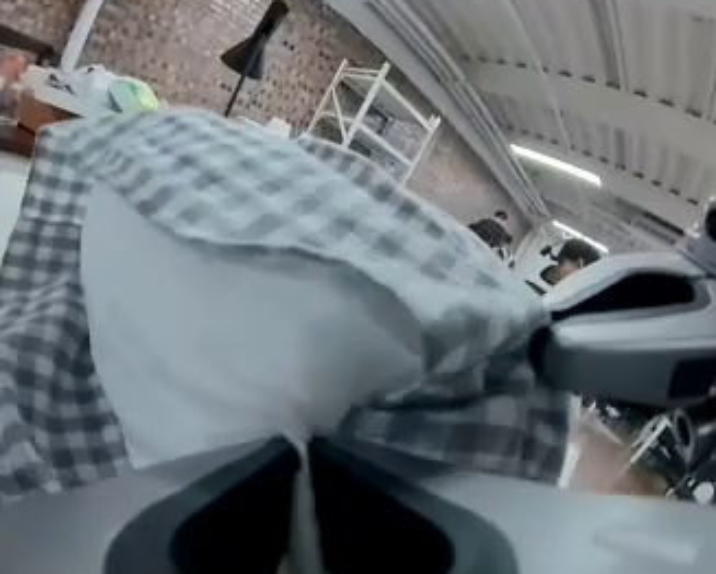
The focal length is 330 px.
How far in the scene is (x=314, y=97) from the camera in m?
2.939

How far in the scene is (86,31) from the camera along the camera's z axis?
4.695 ft

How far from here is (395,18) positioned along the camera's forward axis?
8.778 feet

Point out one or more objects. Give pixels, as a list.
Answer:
- white pillow [215, 338]

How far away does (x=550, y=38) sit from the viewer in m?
2.398

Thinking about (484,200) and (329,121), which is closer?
(329,121)

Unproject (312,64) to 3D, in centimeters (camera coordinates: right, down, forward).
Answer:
(-36.1, -209.6, 274.5)

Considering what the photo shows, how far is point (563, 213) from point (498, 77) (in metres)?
3.158

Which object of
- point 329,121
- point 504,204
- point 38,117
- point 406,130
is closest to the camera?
point 38,117

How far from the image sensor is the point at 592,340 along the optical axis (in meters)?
0.117

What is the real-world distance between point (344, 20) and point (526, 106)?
2.473 meters

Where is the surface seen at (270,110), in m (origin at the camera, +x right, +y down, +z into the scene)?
(-0.758, -1.635, 2.747)

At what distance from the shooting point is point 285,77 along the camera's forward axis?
2.668 m

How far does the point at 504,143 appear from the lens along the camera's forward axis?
13.856ft

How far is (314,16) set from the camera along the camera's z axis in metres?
2.496

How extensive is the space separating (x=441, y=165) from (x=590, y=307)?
190.02 inches

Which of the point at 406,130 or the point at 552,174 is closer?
the point at 406,130

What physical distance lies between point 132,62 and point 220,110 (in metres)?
0.830
